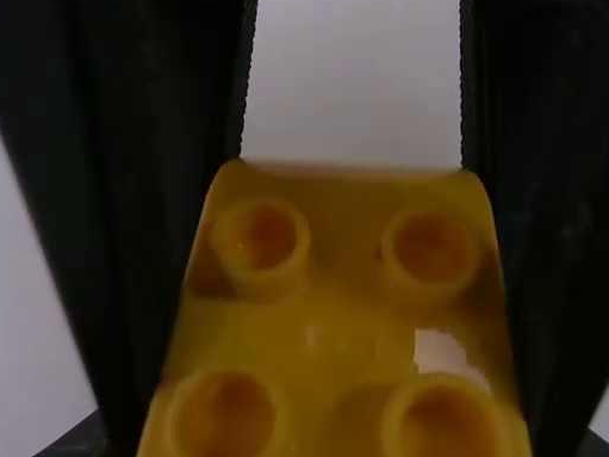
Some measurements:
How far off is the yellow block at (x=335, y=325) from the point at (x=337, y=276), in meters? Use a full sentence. The actual distance between the point at (x=337, y=276) and the yellow block at (x=335, y=325) is close to 0.007 m.
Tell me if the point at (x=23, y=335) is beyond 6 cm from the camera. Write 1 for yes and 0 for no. 1
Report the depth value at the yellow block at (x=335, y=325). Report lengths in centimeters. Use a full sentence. From the lens, the yellow block at (x=335, y=325) is about 5.9 cm away.
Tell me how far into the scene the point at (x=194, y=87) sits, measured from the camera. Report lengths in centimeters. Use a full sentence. The z-distance from the camera to the point at (x=194, y=87) is 6.8 cm.
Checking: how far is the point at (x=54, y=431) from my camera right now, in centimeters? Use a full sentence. Relative to the camera, the point at (x=54, y=431) sits at a depth of 9.9 cm.
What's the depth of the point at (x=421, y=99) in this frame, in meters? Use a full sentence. The distance between the lens and the point at (x=421, y=99) is 0.163 m.
